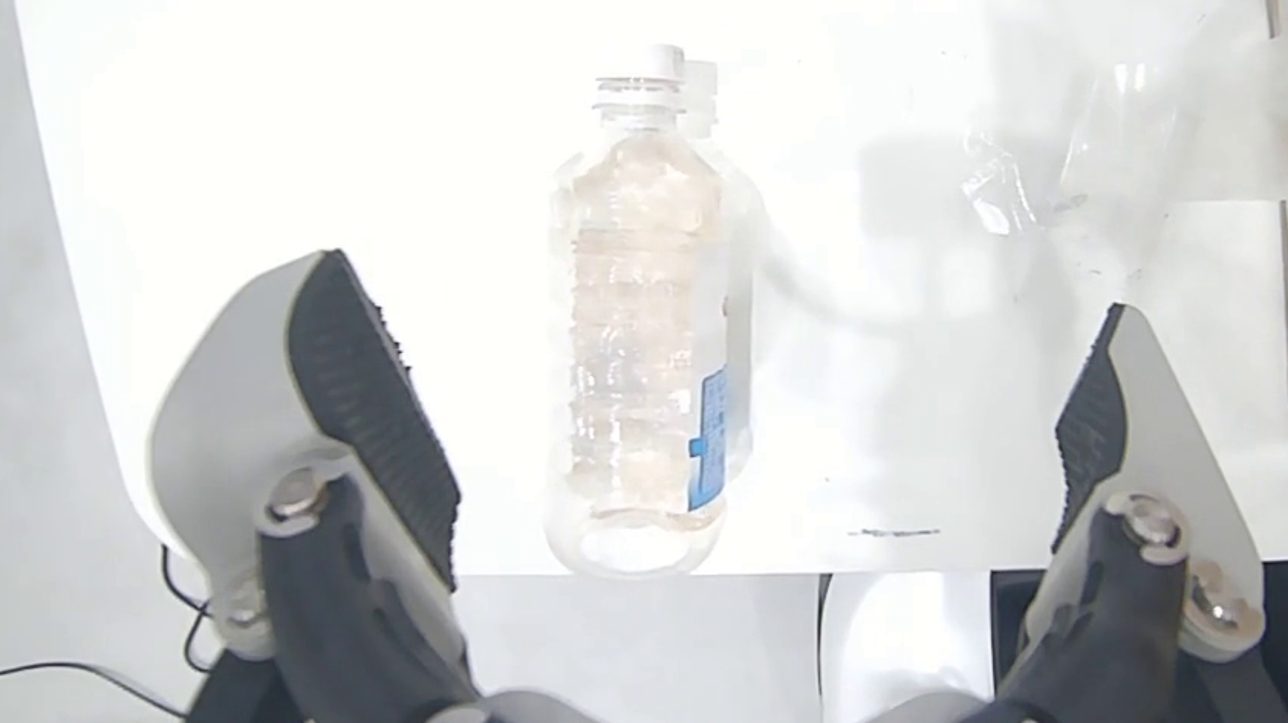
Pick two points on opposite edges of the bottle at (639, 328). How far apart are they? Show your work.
Physical size ≈ 17.3 cm
Endpoints: (634, 576), (645, 51)
Apparent size = √((645 − 634)² + (576 − 51)²) = 525 px
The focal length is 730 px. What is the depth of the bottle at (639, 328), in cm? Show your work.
Depth = focal length × physical size ÷ apparent size = 730 × 17.3 ÷ 525 = 24.1 cm
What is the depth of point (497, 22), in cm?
28.0
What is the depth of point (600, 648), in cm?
107.1
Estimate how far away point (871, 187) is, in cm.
27.6
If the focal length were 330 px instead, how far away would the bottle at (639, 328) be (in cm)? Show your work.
Depth = focal length × physical size ÷ apparent size = 330 × 17.3 ÷ 525 = 10.9 cm
